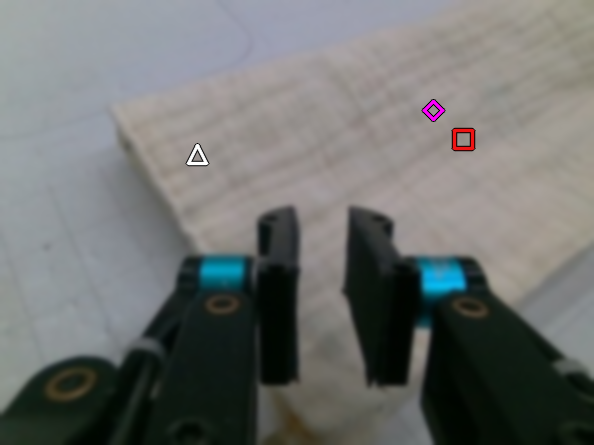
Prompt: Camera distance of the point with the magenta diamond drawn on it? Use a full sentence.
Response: Along the camera's viewing axis, the point with the magenta diamond drawn on it is 7.1 inches out.

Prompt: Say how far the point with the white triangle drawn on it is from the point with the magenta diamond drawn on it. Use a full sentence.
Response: A straight line from the point with the white triangle drawn on it to the point with the magenta diamond drawn on it would be 4.1 inches long.

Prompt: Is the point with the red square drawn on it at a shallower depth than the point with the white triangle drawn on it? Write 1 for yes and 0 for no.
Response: 0

